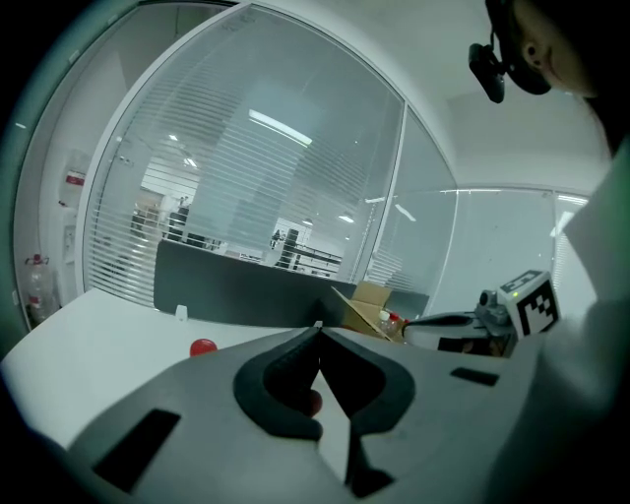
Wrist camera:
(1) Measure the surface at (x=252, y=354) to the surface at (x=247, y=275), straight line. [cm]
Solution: Roughly 45.2 cm in a straight line.
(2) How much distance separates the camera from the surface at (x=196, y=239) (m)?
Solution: 0.426 m from the camera.
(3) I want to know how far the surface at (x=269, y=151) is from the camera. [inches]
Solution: Depth: 18.8 in.
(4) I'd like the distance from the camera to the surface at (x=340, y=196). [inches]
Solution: 25.6 in.
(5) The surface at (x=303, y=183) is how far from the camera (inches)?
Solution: 22.4 in, roughly.
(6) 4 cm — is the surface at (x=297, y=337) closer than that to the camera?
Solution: Nope.
